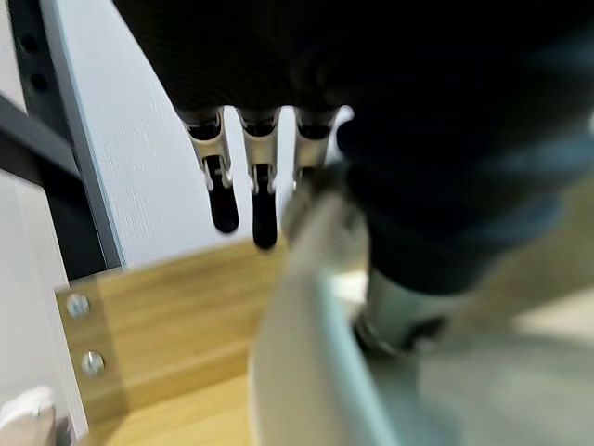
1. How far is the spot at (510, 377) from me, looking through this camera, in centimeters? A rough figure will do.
roughly 8 centimeters
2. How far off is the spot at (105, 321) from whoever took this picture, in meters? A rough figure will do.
roughly 0.14 meters
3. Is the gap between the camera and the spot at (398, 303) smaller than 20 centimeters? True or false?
true
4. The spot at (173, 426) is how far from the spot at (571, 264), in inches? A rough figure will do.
roughly 7 inches
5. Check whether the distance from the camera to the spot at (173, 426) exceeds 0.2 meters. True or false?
false
